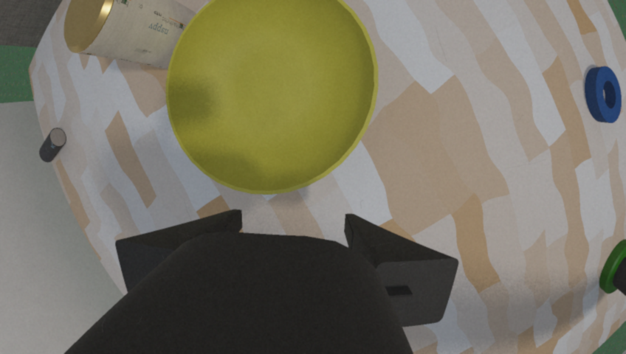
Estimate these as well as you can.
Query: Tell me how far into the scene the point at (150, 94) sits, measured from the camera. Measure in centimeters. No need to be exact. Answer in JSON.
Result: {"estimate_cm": 23}
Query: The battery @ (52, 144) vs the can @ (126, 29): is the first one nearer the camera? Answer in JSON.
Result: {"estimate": false}
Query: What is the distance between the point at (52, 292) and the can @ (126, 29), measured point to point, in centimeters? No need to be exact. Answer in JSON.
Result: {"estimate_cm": 47}
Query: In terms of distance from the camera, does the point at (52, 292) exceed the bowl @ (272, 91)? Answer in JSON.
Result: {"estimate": true}
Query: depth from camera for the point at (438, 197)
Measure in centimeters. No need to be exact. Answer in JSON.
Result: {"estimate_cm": 21}
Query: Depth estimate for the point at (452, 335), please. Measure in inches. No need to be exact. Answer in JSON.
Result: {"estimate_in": 10}
